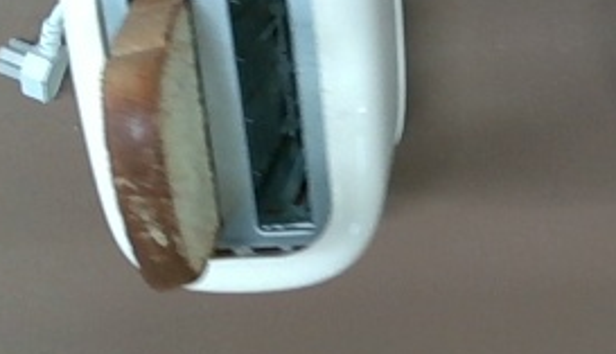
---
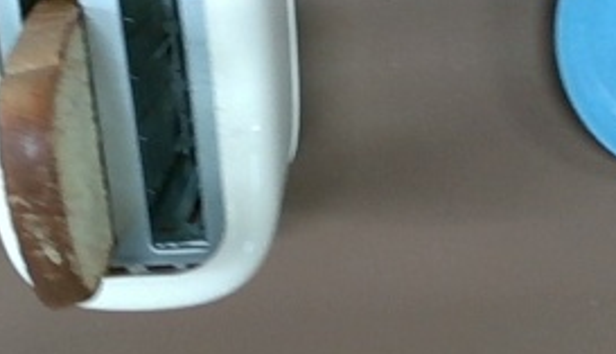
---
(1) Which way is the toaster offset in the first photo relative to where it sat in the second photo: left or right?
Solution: right
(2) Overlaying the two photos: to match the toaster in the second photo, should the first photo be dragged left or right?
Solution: left
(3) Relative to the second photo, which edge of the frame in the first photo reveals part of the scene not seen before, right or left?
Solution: left
